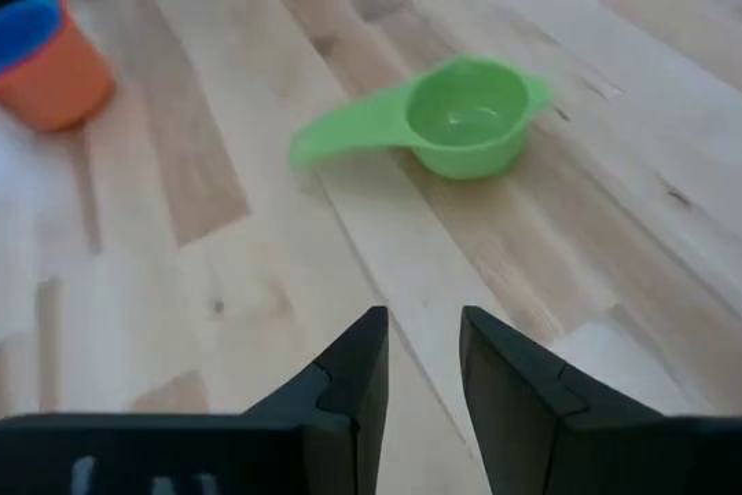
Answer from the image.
Which way should the camera pan to push the orange cup near (x=25, y=62) out of the frame as quickly as possible: right or left?
right
If the hand sits mid-frame, which side of it, left or right, has less room to spare because of the orange cup near (x=25, y=62)?
left
